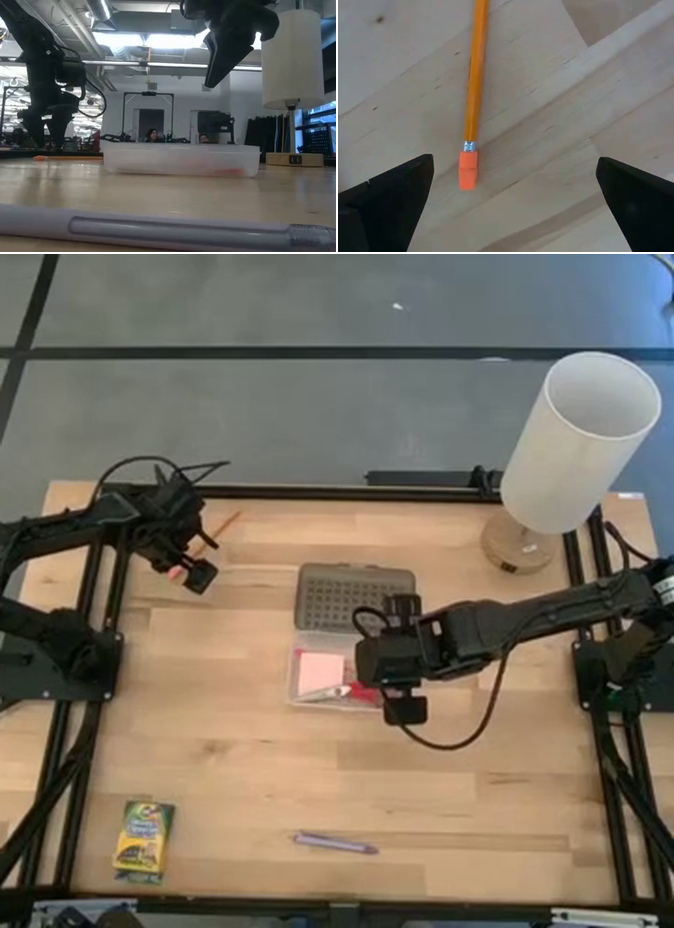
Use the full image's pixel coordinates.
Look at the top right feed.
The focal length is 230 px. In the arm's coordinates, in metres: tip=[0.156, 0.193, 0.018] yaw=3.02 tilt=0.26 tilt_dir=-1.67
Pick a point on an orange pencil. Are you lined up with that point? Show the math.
Orange pencil: pixel (474, 77)
Where the gripper would land: (512, 155)
Gap right in the picture ≈ -0.022 m
Gap up in the picture ≈ 0.047 m
Picture right, in the arm's axes = (cos(yaw), sin(yaw)) = (cos(3.02), sin(3.02)) = (-0.993, 0.121)
Picture up, in the arm's axes = (-sin(yaw), cos(yaw)) = (-0.121, -0.993)
Move = gap right × picture right + gap up × picture up = -0.022 × (-0.993, 0.121) + 0.047 × (-0.121, -0.993) = (0.016, -0.049) m
Goal = tip + move = (0.156, 0.193) + (0.016, -0.049) = (0.172, 0.144) m
Length of the move = √(0.016² + (-0.049)²) = 0.052 m
Lined up (within 0.02 m)? 0.052 ≥ 0.02, so no
